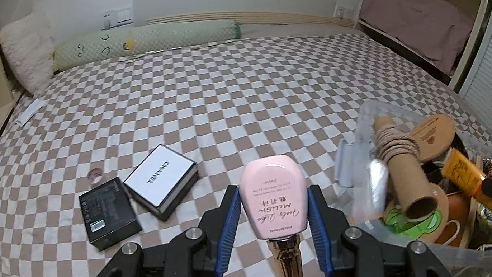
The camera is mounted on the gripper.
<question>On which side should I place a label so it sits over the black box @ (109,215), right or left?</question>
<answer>left</answer>
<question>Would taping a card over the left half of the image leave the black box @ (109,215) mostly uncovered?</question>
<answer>no</answer>
